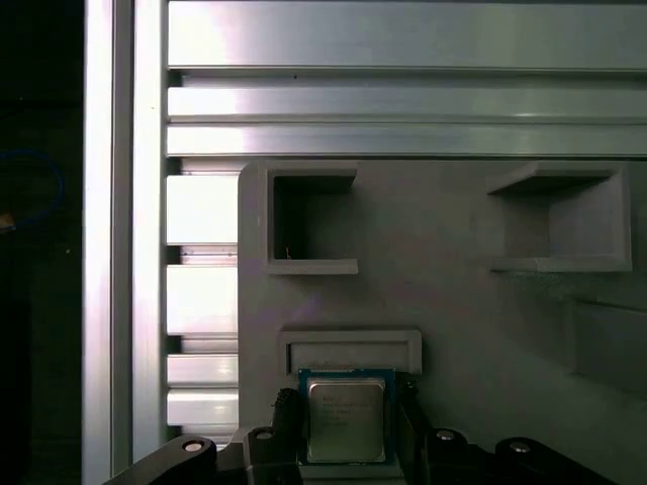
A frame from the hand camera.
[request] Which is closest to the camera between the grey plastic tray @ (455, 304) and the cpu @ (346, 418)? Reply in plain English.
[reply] Between the grey plastic tray @ (455, 304) and the cpu @ (346, 418), the lens is nearest to the cpu.
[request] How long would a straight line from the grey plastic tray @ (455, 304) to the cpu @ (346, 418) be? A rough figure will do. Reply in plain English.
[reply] The distance of the grey plastic tray @ (455, 304) from the cpu @ (346, 418) is about 7 cm.
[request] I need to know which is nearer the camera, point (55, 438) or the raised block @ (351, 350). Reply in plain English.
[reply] Between point (55, 438) and the raised block @ (351, 350), the one closer to the camera is the raised block @ (351, 350).
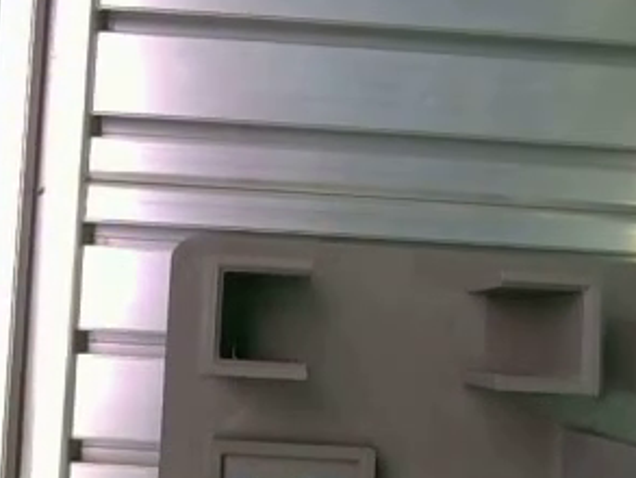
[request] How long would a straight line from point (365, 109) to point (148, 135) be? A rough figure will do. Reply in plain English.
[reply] The distance of point (365, 109) from point (148, 135) is about 8 cm.
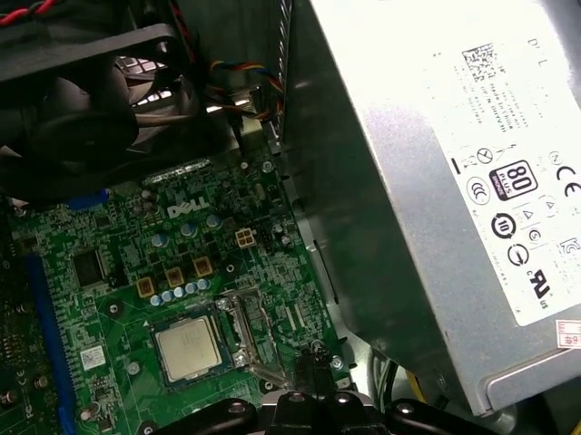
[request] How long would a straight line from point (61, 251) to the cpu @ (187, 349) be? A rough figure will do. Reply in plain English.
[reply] The distance of point (61, 251) from the cpu @ (187, 349) is about 10 cm.
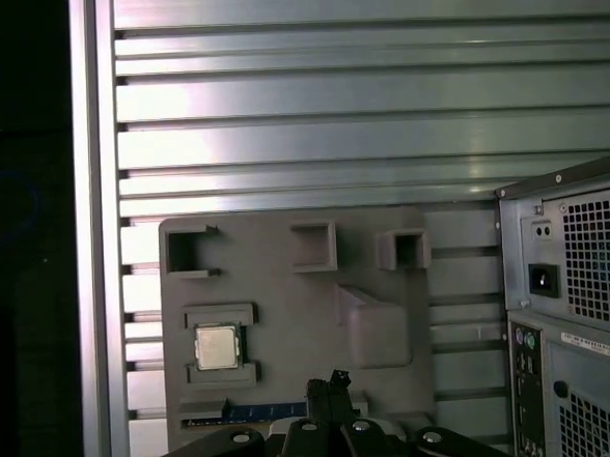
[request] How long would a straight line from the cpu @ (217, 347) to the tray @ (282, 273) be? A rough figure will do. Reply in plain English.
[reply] The distance of the cpu @ (217, 347) from the tray @ (282, 273) is about 8 cm.
